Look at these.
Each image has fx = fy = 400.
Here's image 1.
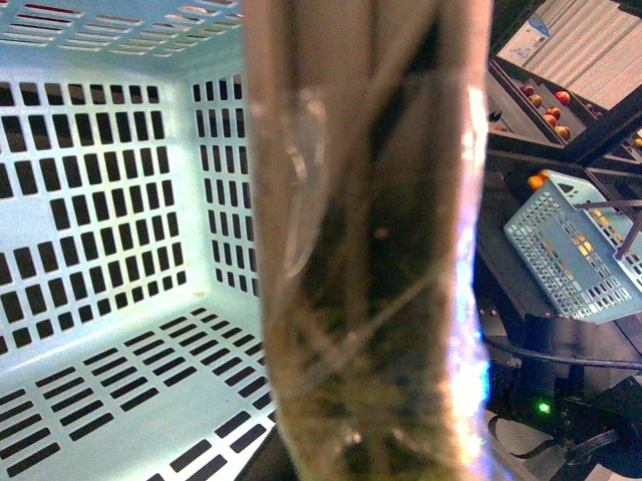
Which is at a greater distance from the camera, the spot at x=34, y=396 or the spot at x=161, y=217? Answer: the spot at x=161, y=217
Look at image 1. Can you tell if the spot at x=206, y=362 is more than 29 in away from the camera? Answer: no
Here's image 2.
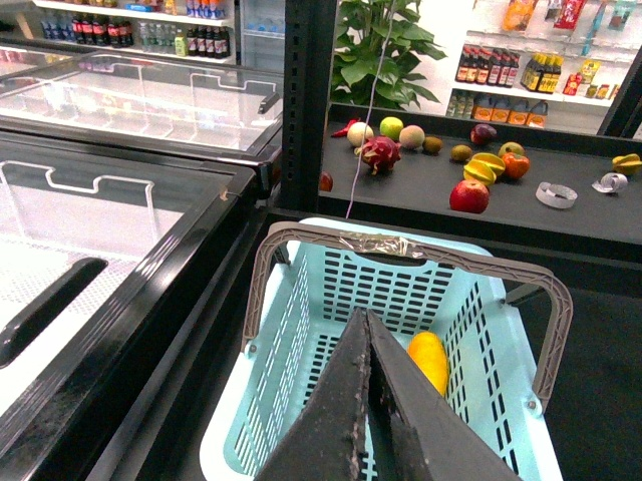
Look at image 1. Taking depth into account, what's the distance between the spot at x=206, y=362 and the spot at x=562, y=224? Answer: about 39.3 in
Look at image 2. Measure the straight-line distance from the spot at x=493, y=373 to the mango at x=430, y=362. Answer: about 5.2 in
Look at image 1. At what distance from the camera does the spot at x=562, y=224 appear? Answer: about 39.5 in
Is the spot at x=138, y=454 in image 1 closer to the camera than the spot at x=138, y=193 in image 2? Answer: yes
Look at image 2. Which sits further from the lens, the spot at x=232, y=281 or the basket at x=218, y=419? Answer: the spot at x=232, y=281
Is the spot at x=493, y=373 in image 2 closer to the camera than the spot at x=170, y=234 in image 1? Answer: no
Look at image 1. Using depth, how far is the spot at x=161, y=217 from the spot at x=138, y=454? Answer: about 7.2 in
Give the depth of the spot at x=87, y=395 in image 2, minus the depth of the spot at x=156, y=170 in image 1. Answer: 2.4 in
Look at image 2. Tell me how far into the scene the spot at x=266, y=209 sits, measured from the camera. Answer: about 34.8 in
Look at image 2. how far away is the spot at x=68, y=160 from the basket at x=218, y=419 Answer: about 28.7 in
